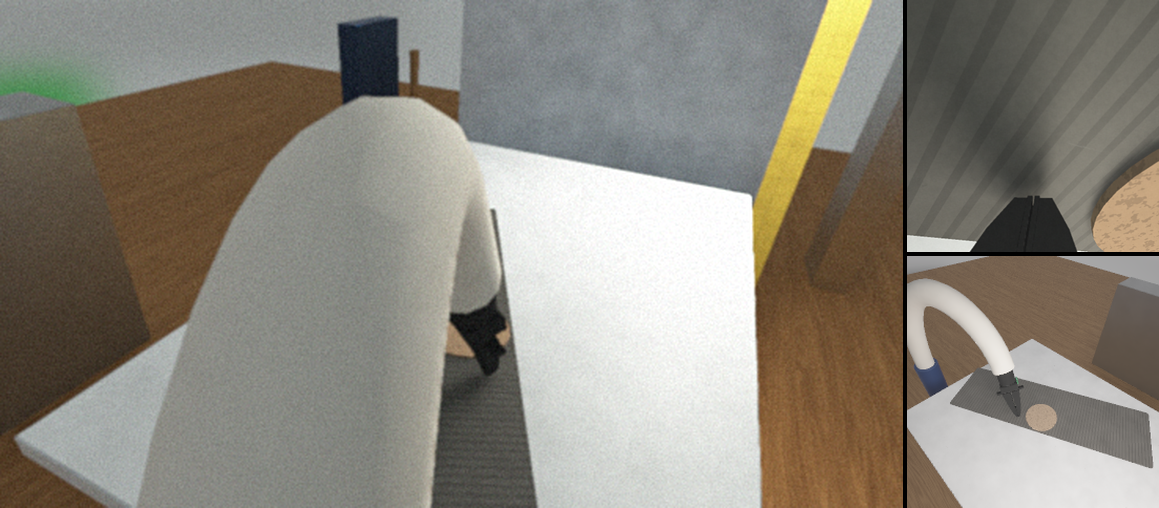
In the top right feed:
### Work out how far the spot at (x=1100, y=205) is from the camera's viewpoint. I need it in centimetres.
About 10.6 cm

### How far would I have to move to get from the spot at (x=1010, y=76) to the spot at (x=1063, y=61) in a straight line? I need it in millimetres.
About 12 mm

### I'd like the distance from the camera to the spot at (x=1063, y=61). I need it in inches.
About 2.5 in

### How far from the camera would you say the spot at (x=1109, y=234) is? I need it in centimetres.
About 12.1 cm

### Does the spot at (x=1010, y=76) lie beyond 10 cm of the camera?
No

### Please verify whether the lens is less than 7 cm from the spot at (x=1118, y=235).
No

